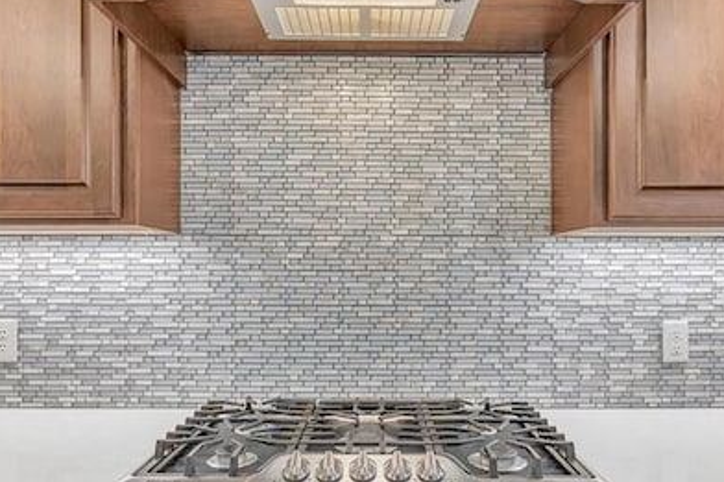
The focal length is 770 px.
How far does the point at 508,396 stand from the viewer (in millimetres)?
1790

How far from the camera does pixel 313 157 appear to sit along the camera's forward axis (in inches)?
71.7

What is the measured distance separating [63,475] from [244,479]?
0.32 meters

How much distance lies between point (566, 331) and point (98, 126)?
3.65 feet

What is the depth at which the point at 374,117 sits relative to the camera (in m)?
1.82

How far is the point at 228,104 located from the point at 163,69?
0.21 m

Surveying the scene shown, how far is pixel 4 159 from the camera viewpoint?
145 cm

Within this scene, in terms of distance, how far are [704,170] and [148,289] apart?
123 cm

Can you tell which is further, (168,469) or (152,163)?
(152,163)

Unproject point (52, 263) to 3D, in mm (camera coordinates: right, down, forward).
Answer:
(-723, 53, 1809)

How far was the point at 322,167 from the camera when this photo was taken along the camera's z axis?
1.82 metres

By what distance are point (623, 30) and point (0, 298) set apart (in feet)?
4.84

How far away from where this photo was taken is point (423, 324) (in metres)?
1.81

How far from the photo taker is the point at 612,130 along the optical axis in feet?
4.71

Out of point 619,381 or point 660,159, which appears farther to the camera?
point 619,381

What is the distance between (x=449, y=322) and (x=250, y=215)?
1.75 feet

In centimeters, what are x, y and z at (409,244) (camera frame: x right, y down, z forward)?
(11, 1, 181)

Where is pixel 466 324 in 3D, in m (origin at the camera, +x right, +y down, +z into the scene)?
(0.25, 0.20, 1.80)

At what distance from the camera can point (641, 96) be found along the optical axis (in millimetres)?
1430

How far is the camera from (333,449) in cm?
132
